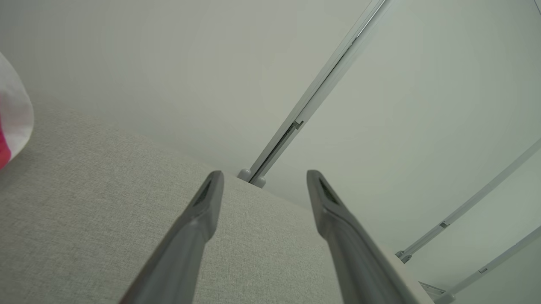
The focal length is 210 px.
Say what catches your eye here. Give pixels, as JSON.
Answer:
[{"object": "garment", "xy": [9, 123]}]

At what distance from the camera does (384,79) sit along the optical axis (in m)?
0.709

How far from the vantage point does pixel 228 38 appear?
603mm

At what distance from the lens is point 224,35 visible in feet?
1.963

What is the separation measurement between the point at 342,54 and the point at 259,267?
0.650 m

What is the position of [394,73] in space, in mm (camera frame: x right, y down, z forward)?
(415, -263, 703)

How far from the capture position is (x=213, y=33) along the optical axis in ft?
1.942

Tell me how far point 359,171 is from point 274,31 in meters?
0.617

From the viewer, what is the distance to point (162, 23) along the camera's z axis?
0.563 m

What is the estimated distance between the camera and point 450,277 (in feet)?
4.291

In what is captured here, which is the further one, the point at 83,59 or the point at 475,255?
the point at 475,255

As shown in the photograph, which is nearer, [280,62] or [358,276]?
[358,276]

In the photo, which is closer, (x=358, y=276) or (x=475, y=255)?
(x=358, y=276)

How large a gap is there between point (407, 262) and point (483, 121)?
0.851 m

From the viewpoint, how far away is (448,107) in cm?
78.5

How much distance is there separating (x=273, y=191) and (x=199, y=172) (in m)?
0.519

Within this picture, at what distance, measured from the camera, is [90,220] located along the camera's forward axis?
0.658 feet

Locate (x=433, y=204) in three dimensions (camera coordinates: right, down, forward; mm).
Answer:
(818, 265, 1019)
